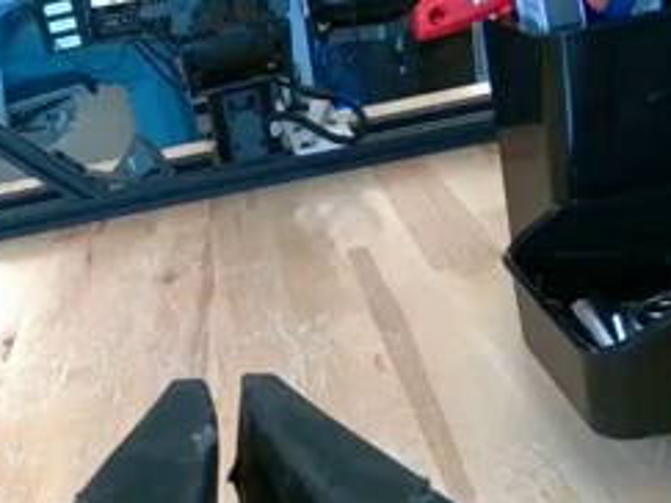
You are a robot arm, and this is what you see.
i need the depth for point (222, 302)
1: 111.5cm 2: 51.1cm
2: 51.1cm

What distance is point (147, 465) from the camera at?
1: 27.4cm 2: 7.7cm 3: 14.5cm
2: 7.7cm

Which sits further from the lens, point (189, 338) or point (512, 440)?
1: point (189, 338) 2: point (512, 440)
1: point (189, 338)

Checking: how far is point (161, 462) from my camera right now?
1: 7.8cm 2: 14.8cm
1: 7.8cm

